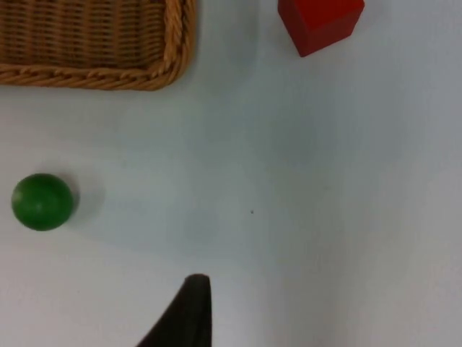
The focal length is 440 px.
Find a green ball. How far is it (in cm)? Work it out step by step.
Location: (42, 202)
Edge pixels: (24, 178), (60, 225)
Apparent span = sqrt((60 - 24)^2 + (225 - 178)^2) = 59 px
Real span: about 4.3 cm
Depth = focal length * real span / apparent span = 440 * 4.3 / 59 = 32.1 cm
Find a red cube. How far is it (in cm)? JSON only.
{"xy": [320, 23], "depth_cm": 33.1}
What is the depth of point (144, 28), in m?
0.369
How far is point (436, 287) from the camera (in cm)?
34.0
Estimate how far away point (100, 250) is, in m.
0.350
